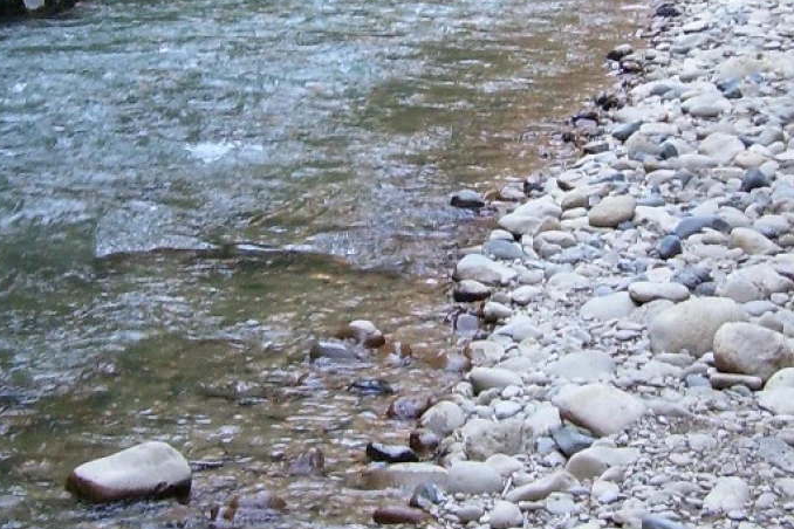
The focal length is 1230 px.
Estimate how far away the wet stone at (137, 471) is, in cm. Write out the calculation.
Opposite edges: (66, 480), (191, 469)
True span ≈ 34.1 cm
Span in pixels = √((191 - 66)² + (480 - 469)²) = 125 px
Distance from the camera = focal length × true span / span in pixels = 1230 × 34.1 / 125 = 335.5 cm
